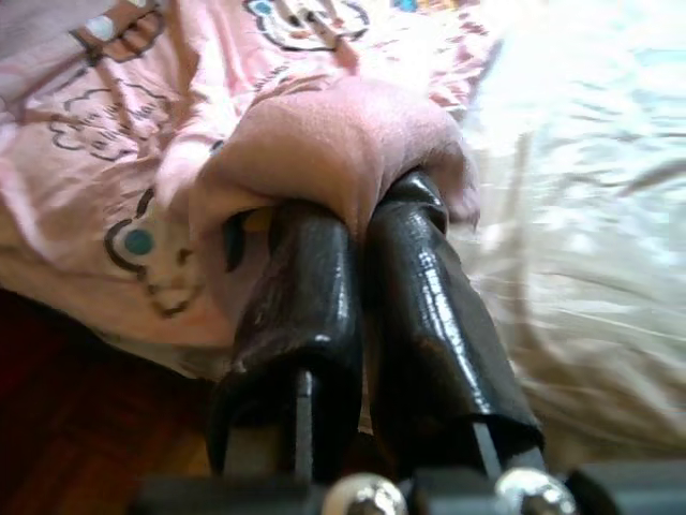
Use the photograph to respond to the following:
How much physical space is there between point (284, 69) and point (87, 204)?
0.288 metres

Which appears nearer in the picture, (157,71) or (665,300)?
(665,300)

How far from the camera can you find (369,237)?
6.5 cm

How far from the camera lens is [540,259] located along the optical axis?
0.409m

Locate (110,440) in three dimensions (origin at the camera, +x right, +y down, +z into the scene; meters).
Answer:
(-0.427, 0.348, 0.793)

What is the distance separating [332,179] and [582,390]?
376 millimetres

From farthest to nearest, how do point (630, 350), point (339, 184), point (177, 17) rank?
point (177, 17)
point (630, 350)
point (339, 184)

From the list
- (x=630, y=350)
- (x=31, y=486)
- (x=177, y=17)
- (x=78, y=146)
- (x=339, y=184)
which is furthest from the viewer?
(x=31, y=486)

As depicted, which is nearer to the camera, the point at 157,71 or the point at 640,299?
the point at 640,299

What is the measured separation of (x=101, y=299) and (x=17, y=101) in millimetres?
227

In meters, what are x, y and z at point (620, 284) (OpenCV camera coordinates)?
(0.263, 0.029, 0.396)

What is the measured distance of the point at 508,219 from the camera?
43.3cm

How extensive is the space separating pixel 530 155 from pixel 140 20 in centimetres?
49.8

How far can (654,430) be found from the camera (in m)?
0.347

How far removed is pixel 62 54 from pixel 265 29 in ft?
0.772

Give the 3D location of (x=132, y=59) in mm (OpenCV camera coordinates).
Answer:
(-239, -224, 489)

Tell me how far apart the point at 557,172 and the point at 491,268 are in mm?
164

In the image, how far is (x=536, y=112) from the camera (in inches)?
21.02

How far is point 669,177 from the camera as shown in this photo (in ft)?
1.561

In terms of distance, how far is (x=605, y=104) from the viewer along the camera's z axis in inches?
21.66

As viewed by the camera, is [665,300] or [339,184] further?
[665,300]

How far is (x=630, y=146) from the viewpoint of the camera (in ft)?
1.654

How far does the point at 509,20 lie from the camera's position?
659 mm
